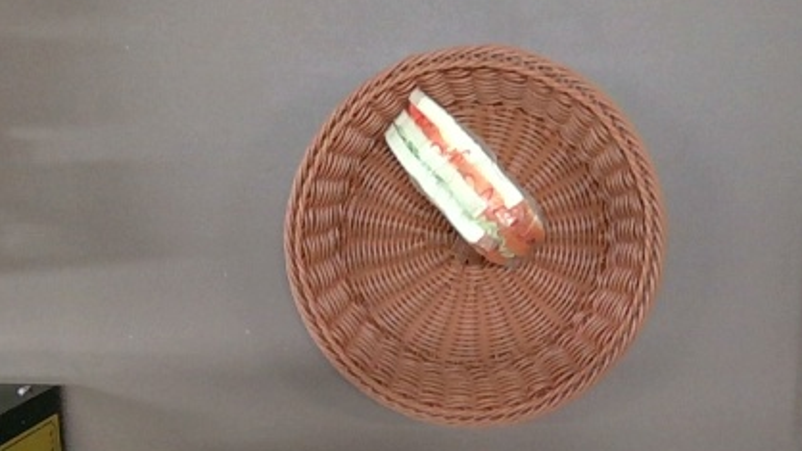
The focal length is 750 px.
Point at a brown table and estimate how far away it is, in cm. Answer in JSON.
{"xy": [198, 0], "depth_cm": 60.1}
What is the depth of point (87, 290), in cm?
64.7
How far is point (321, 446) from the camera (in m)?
0.666
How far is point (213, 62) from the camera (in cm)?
60.9
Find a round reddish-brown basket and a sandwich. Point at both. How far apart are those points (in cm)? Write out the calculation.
Round reddish-brown basket: pixel (342, 298), depth ≈ 61.6 cm
Sandwich: pixel (467, 179), depth ≈ 51.4 cm
Gap in the image plane ≈ 12.7 cm
Depth gap = 61.6 - 51.4 = 10.2 cm
Distance = sqrt(gap in the image plane^2 + depth gap^2) = sqrt(12.7^2 + 10.2^2) = 16.3 cm
